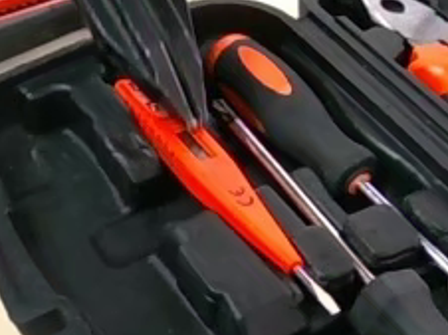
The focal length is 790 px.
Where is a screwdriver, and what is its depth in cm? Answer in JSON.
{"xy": [270, 94], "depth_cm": 27.4}
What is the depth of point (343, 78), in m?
0.27
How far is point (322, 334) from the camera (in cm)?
22.6
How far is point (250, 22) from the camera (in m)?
0.30
